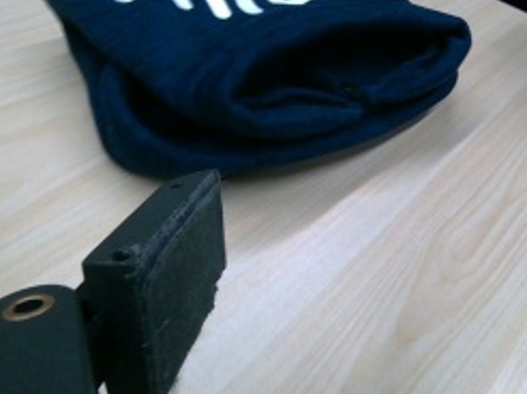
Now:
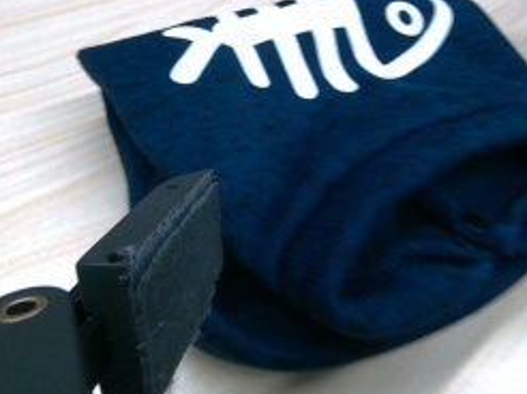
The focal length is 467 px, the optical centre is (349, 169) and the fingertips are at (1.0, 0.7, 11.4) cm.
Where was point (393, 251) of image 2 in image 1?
[279, 90]
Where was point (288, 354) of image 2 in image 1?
[203, 155]
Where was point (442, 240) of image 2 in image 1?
[320, 92]
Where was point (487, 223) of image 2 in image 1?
[357, 85]
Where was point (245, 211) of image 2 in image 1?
[171, 72]
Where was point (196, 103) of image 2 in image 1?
[133, 12]
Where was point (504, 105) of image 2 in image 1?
[367, 6]
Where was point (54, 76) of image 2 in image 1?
[24, 28]
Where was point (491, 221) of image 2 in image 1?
[361, 84]
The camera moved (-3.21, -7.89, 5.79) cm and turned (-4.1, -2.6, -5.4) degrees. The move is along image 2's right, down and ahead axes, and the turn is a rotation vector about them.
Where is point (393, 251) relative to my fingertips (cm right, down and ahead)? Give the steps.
Match in image 1: (279, 90)
Lens distortion: small
Without the rotation = (279, 90) rotated by (4.1, 2.6, 5.4) degrees = (309, 50)
Disparity in y = 50 - 251 = -201 px
Pixels from centre = 50 - 169 = -119 px
Depth = (focal length * move down - pixels from centre * move ahead) / disparity = (467 * (-7.89) - (-119) * 5.79) / (-201) = (-3684.63 - (-689.01)) / (-201) = -2995.62 / (-201) = 14.9 cm
Right of the camera = (x - centre x) * depth / focal length = (393 - 349) * 14.9 / 467 = 1.4 cm
Down from the camera = (y - centre y) * depth / focal length = (251 - 169) * 14.9 / 467 = 2.6 cm
Offset = (right, down, depth) - fingertips = (1.4, 2.6, 14.9) - (1.0, 0.7, 11.4) = (0.4, 1.9, 3.5) cm
Would closing now pinch that exact spot? no
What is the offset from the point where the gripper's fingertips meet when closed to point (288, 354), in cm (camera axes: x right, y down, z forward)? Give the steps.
Match in image 1: (203, 155)
Lens distortion: small
Without the rotation = (203, 155) rotated by (4.1, 2.6, 5.4) degrees = (229, 109)
Disparity in y = 109 - 354 = -245 px
Pixels from centre = 109 - 169 = -60 px
Depth = (focal length * move down - pixels from centre * move ahead) / disparity = (467 * (-7.89) - (-60) * 5.79) / (-245) = (-3684.63 - (-347.4)) / (-245) = -3337.23 / (-245) = 13.6 cm
Right of the camera = (x - centre x) * depth / focal length = (288 - 349) * 13.6 / 467 = -1.8 cm
Down from the camera = (y - centre y) * depth / focal length = (354 - 169) * 13.6 / 467 = 5.4 cm
Offset = (right, down, depth) - fingertips = (-1.8, 5.4, 13.6) - (1.0, 0.7, 11.4) = (-2.8, 4.7, 2.2) cm
Would closing now pinch that exact spot? no
